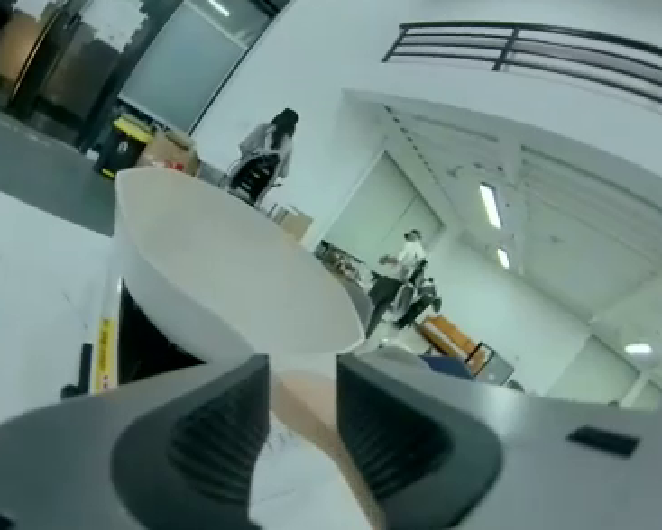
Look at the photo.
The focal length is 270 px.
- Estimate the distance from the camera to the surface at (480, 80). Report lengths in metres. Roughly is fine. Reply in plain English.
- The depth is 1.9 m.
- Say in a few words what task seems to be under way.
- Handling a wooden utensil near a bowl
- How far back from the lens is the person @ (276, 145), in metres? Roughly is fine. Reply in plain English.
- The camera is 1.9 m from the person @ (276, 145).
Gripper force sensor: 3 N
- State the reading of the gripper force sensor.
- The gripper force sensor reads 3 N.
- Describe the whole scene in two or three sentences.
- A tilted view from a gripper shows its two dark fingers in front of a large white bowl-like container on a pale surface. Behind it is a bright indoor space with white walls, ceiling lights and a dark railing higher up. Two people are in the background, along with boxes and other clutter.
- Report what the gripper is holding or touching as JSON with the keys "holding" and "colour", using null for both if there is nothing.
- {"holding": "wooden utensil", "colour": "light brown"}
